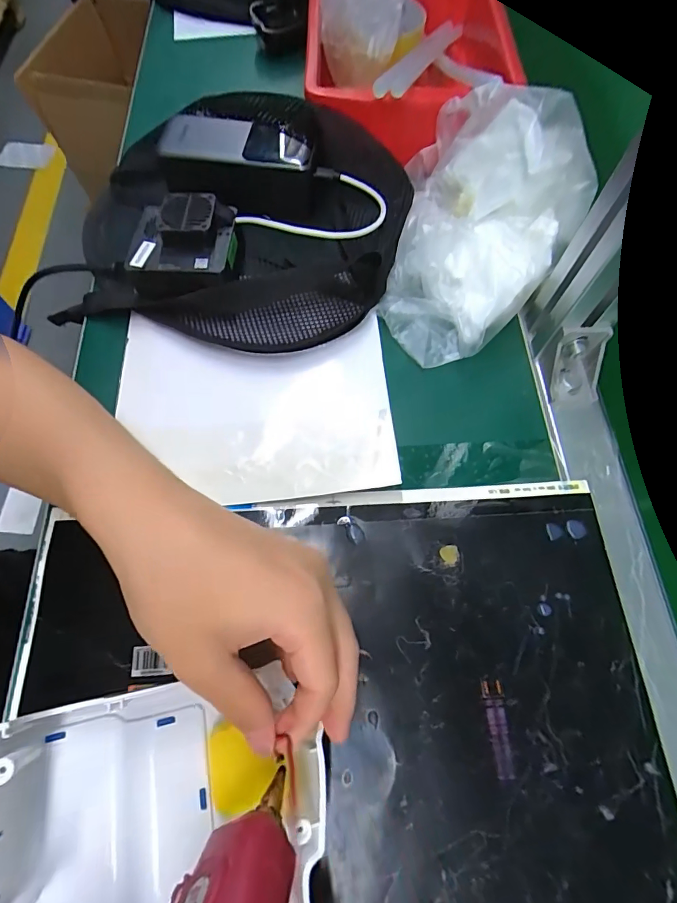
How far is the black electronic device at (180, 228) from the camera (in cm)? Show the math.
Edge pixels: (132, 238), (234, 237)
Actual size ≈ 7.8 cm
Size in pixels = √((234 − 132)² + (238 − 237)²) = 102 px
Focal length ≈ 440 px
Distance from the camera = focal length × actual size ÷ size in pixels = 440 × 7.8 ÷ 102 = 33.6 cm
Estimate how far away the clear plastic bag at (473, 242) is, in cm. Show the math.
Edge pixels: (564, 90), (402, 350)
Actual size ≈ 22.4 cm
Size in pixels = √((564 − 402)² + (350 − 90)²) = 306 px
Distance from the camera = focal length × actual size ÷ size in pixels = 440 × 22.4 ÷ 306 = 32.2 cm
